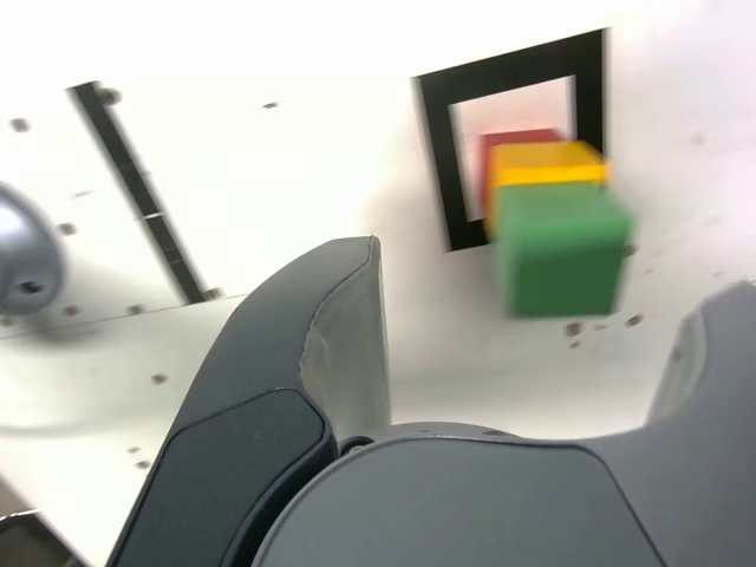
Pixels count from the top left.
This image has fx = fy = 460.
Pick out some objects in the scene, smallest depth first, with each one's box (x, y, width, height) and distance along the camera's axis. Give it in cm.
yellow cube: [485, 141, 122, 93], 20.0 cm
black plastic part: [415, 30, 192, 222], 23.4 cm
black plastic part: [70, 83, 136, 221], 26.8 cm
silver metal cylinder: [0, 183, 64, 132], 30.8 cm

